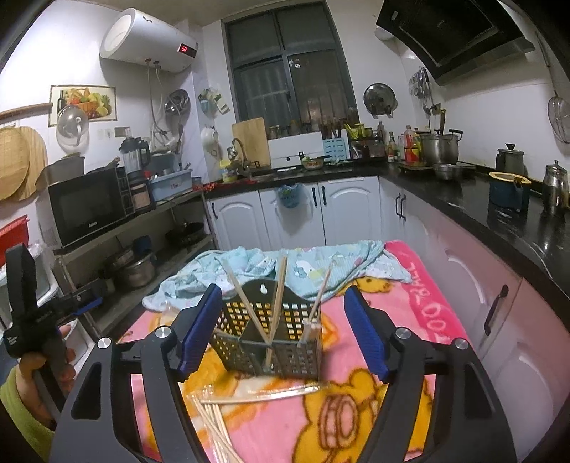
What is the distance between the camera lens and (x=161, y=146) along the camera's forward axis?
1361 millimetres

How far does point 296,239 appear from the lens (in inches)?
62.84

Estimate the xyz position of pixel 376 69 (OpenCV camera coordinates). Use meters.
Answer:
(0.848, -1.487, 1.422)

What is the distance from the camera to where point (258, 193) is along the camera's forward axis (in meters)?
1.512

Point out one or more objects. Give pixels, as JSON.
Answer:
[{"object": "dark window", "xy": [290, 67]}, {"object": "water heater", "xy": [147, 38]}, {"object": "microwave", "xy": [87, 208]}, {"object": "range hood", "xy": [448, 30]}, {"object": "black countertop", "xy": [473, 193]}]

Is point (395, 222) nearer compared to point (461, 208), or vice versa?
point (461, 208)

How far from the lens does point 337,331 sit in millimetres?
392

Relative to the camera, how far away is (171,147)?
1440 millimetres

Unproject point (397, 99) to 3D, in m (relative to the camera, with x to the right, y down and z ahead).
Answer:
(1.015, -1.194, 1.479)

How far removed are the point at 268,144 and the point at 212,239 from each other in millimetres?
1003

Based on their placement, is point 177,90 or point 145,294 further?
point 177,90

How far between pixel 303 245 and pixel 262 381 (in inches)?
51.81

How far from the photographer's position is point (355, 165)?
1.585m

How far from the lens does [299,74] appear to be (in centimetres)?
171.9

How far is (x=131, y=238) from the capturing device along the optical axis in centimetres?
126.4

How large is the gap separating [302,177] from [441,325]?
49.03 inches

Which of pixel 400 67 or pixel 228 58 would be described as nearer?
pixel 400 67

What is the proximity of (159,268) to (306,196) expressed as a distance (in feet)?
3.482
